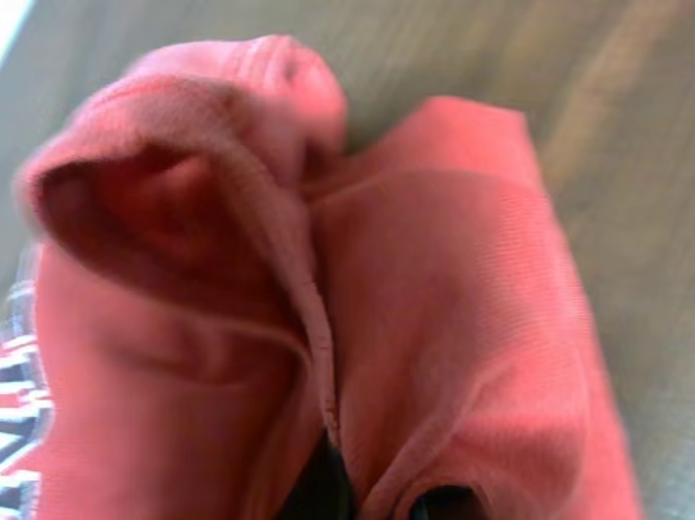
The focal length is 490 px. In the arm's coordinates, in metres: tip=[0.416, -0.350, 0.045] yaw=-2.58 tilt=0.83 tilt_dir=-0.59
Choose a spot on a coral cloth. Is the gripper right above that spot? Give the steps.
Coral cloth: at (211, 363)
Where the gripper would land: (450, 438)
Gap right in the image ≈ -0.063 m
Gap up in the image ≈ 0.021 m
Image right, in the arm's axes = (cos(yaw), sin(yaw)) = (cos(-2.58), sin(-2.58)) = (-0.846, -0.533)
Image up, in the arm's axes = (-sin(yaw), cos(yaw)) = (0.533, -0.846)
Move = gap right * image right + gap up * image up = -0.063 * (-0.846, -0.533) + 0.021 * (0.533, -0.846) = (0.064, 0.016) m
New position = tip + move = (0.416, -0.350) + (0.064, 0.016) = (0.480, -0.334) m
Distance to move = sqrt(0.064^2 + 0.016^2) = 0.066 m
Lined up (within 0.02 m)? 0.066 >= 0.02, so no
